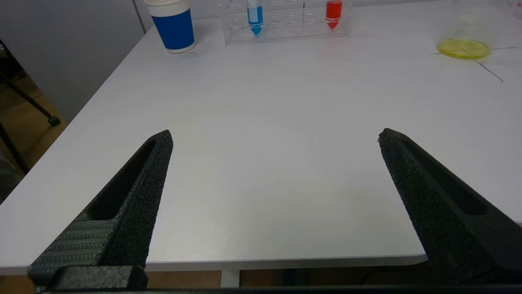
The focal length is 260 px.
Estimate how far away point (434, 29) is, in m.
0.503
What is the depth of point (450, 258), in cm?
7.4
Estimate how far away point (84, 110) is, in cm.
40.7
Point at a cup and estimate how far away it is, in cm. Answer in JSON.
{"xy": [178, 32], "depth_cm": 48.8}
